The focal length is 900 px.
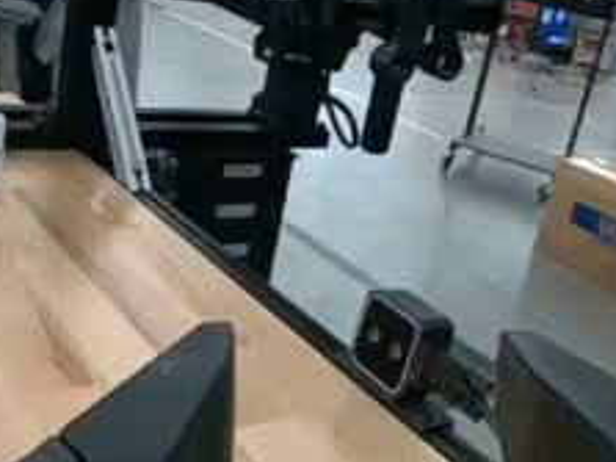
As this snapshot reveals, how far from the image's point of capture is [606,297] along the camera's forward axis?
9.050 ft

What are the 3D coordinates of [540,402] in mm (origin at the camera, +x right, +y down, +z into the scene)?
(24, 18, 92)

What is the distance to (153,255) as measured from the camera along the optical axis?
61.2 cm

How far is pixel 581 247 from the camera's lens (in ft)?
9.684

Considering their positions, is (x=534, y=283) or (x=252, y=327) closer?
(x=252, y=327)

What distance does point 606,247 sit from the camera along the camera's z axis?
2.879 meters

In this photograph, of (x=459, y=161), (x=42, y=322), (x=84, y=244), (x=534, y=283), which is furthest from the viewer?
(x=459, y=161)

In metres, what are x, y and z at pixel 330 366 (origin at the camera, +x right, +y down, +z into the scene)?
(0.012, 0.076, 0.506)

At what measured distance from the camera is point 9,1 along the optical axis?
2.459ft

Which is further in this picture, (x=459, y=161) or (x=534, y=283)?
(x=459, y=161)

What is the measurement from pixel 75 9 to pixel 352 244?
2.022m

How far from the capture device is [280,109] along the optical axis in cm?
93.8

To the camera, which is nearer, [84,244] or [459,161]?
[84,244]

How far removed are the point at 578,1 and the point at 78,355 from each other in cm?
284.1

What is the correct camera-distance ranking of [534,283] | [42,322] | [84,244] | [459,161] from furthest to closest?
1. [459,161]
2. [534,283]
3. [84,244]
4. [42,322]

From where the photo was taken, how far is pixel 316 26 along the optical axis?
893mm

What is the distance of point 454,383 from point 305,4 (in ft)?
1.674

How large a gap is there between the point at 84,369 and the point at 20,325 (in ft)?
0.187

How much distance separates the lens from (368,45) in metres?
0.942

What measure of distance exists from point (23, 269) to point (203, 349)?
1.585 feet

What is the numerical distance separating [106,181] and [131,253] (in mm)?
141

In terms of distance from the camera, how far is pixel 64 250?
0.589m

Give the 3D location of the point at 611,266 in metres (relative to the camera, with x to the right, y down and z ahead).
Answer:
(0.968, 0.114, 2.865)
